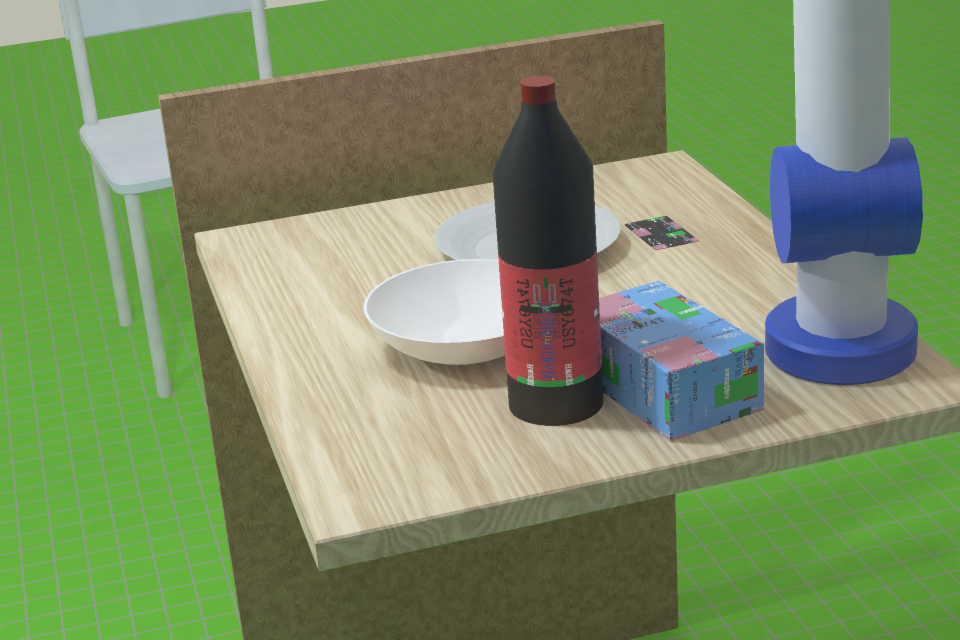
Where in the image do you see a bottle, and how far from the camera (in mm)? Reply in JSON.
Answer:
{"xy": [548, 265], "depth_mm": 1483}

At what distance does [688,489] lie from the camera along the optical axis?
1.489 metres

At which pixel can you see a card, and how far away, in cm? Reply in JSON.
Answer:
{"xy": [661, 232], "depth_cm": 194.0}

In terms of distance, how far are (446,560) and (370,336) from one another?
0.755 m

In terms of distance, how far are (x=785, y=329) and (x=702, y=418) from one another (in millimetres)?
156

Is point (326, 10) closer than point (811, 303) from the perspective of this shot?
No

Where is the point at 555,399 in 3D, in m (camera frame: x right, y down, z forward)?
(0.068, 0.071, 1.540)

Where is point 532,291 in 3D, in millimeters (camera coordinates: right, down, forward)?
(46, -25, 1497)

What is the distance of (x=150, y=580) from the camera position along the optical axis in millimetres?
2815

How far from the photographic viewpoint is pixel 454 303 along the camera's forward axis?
1773mm

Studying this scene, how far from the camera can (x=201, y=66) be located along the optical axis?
5502 millimetres

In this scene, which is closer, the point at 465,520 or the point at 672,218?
the point at 465,520

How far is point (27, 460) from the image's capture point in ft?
10.540

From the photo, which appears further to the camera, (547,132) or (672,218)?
(672,218)

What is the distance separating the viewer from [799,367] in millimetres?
1592

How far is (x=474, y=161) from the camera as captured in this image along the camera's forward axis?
2196 millimetres

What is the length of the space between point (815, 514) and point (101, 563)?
1197mm

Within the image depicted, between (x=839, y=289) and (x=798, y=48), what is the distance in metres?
0.223

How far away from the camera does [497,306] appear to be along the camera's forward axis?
176.3 cm
